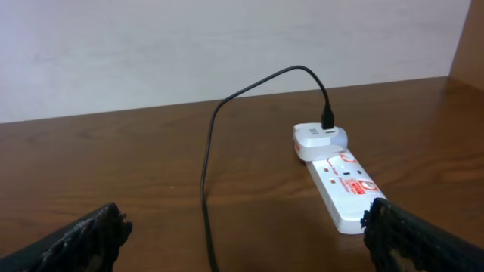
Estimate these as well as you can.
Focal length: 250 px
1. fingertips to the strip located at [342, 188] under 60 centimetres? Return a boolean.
true
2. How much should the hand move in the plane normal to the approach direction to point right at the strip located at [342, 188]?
right 12.2 centimetres and down 11.0 centimetres
